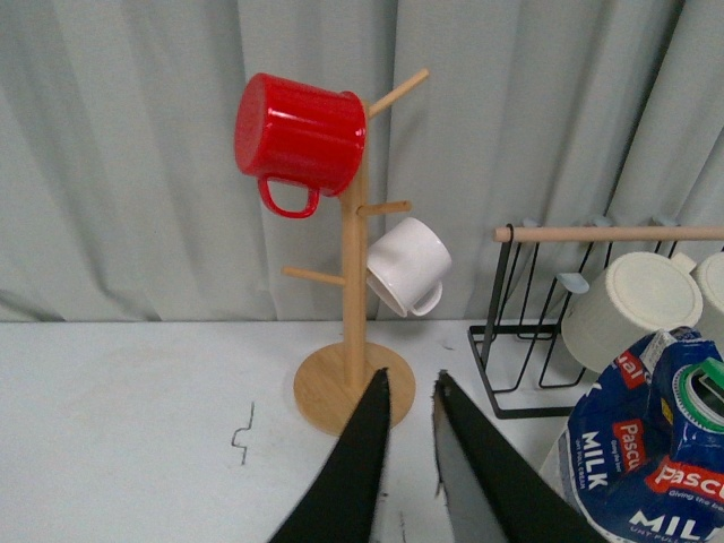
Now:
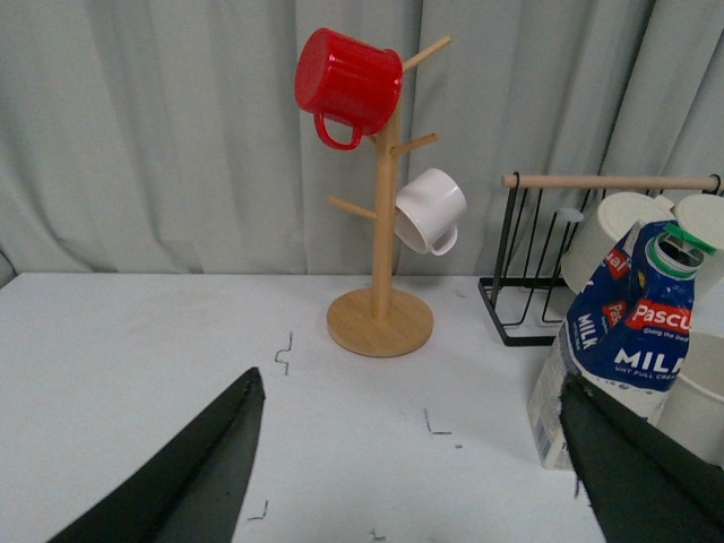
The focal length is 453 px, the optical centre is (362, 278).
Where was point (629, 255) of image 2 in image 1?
[649, 370]
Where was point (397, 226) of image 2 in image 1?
[371, 284]
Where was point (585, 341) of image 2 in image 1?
[591, 475]
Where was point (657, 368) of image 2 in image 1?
[686, 535]
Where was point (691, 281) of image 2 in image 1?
out of view
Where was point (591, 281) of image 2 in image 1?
[598, 383]
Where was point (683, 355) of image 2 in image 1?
[720, 525]
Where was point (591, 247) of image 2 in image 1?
[597, 317]
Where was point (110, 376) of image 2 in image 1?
[37, 469]
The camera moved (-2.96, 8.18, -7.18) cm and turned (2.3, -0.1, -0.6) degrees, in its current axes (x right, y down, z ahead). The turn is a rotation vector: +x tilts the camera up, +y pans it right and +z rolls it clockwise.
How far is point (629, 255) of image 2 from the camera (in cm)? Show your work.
In image 1: (649, 370)
Lens distortion: small
With the camera's turn undone = (649, 370) rotated by (-2.3, 0.1, 0.6) degrees = (652, 392)
Disparity in y = 392 - 255 = 137 px
Pixels from centre = 392 - 278 = 114 px
Depth = (focal length * move down - pixels from centre * move ahead) / disparity = (453 * 8.18 - 114 * (-7.18)) / 137 = (3705.54 - (-818.52)) / 137 = 4524.06 / 137 = 33.0 cm
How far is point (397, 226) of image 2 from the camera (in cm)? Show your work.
In image 1: (371, 284)
Lens distortion: small
With the camera's turn undone = (371, 284) rotated by (-2.3, 0.1, 0.6) degrees = (372, 302)
Disparity in y = 302 - 226 = 76 px
Pixels from centre = 302 - 278 = 24 px
Depth = (focal length * move down - pixels from centre * move ahead) / disparity = (453 * 8.18 - 24 * (-7.18)) / 76 = (3705.54 - (-172.32)) / 76 = 3877.86 / 76 = 51.0 cm
